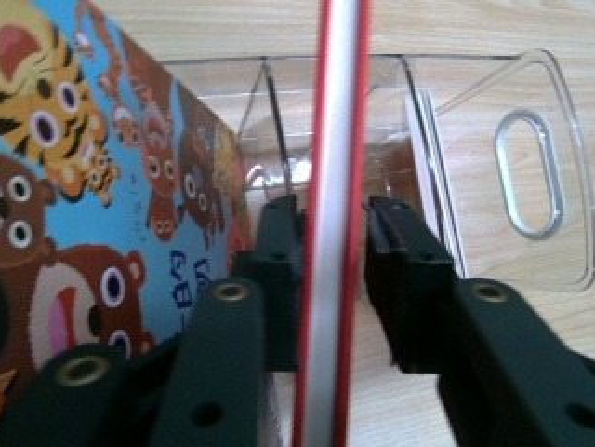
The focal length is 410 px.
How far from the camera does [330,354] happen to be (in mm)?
86

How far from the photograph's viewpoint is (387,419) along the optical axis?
330 mm

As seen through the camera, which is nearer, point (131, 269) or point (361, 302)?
point (131, 269)

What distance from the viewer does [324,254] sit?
86 millimetres

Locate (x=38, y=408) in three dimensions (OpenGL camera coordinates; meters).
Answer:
(-0.033, -0.024, -0.051)

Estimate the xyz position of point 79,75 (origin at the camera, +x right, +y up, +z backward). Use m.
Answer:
(-0.063, 0.043, -0.115)

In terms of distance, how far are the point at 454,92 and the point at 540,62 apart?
7.0cm

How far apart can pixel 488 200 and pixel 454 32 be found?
6.56 inches

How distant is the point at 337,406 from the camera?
3.38 inches

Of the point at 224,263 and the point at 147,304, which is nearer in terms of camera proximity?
the point at 147,304

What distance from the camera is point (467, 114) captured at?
311 millimetres

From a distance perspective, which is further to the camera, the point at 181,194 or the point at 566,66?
the point at 566,66

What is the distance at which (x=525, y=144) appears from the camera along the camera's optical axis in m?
0.398

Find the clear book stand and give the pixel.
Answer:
[542,168]

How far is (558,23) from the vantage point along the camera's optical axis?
0.429 m

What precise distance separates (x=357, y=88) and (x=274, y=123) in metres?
0.113

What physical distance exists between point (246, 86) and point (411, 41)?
22.0 cm

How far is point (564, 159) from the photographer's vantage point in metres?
0.224
